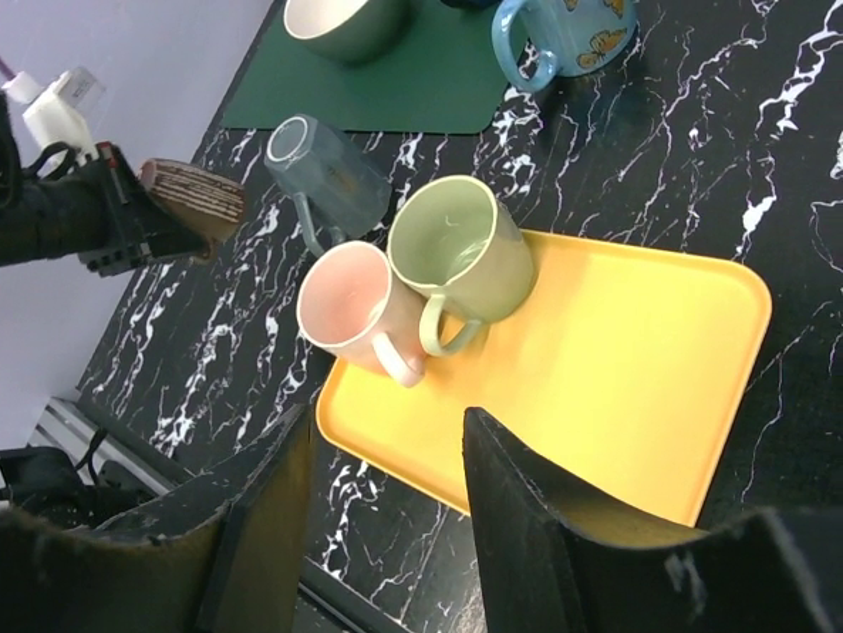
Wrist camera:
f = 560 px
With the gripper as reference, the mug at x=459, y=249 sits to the right.
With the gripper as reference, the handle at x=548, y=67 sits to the right.
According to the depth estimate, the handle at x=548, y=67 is 0.47 metres from the camera.
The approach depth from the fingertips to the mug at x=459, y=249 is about 0.27 metres.
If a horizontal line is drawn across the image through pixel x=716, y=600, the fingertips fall above it.
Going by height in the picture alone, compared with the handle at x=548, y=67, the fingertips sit lower.
